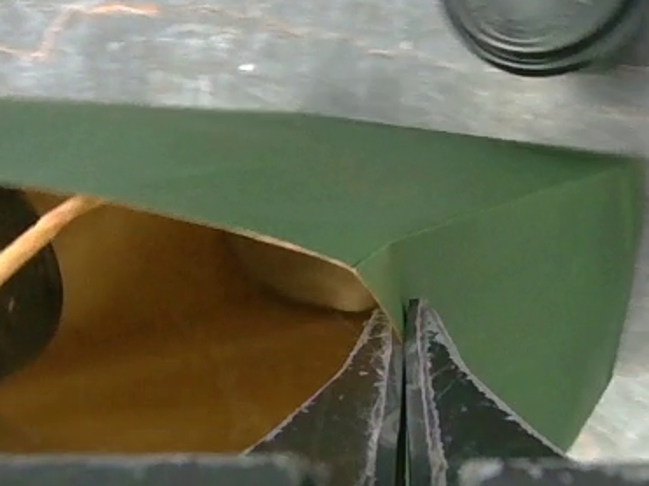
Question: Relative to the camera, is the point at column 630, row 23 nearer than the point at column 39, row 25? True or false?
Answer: True.

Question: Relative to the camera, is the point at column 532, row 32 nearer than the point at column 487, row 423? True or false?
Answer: False.

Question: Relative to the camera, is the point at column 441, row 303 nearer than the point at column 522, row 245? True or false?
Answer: True.

